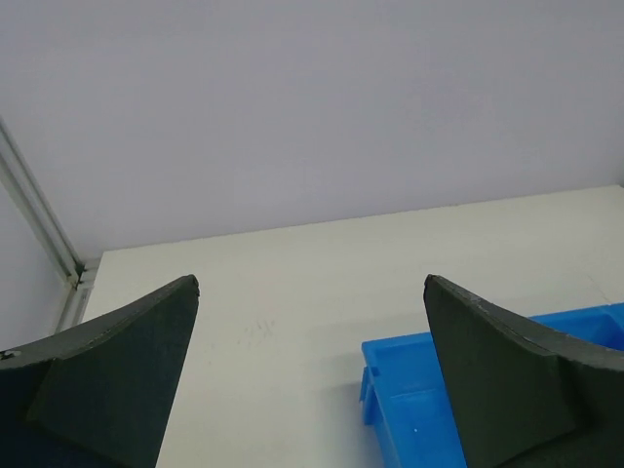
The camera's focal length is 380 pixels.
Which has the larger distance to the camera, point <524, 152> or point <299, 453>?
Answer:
Point <524, 152>.
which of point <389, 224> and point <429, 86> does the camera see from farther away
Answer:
Point <389, 224>.
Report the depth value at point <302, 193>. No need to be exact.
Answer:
710 millimetres.
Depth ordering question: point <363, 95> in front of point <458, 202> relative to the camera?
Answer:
Yep.
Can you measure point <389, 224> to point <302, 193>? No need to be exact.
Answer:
181 millimetres.
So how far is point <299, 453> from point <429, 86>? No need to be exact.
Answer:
569 millimetres.
